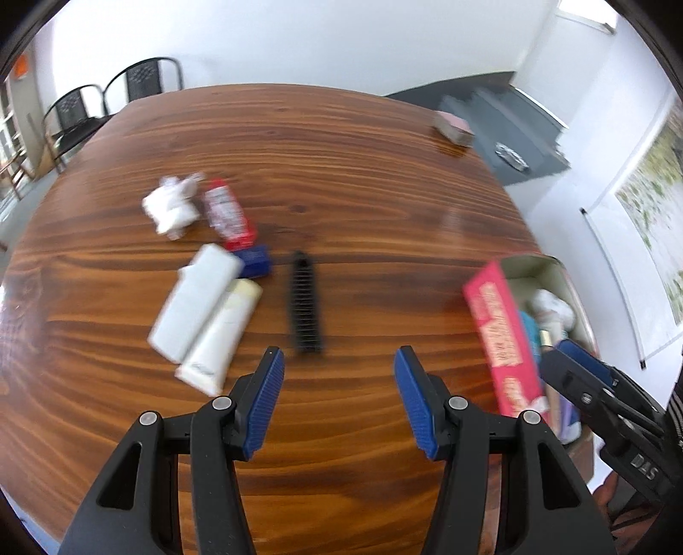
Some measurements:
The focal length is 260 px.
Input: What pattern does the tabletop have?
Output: It has streaky wood grain in light and dark brown.
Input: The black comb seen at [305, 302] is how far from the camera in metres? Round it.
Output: Close to 0.23 m.
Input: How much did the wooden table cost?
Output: Can't tell from the photo.
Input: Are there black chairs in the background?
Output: Yes, at the upper left.
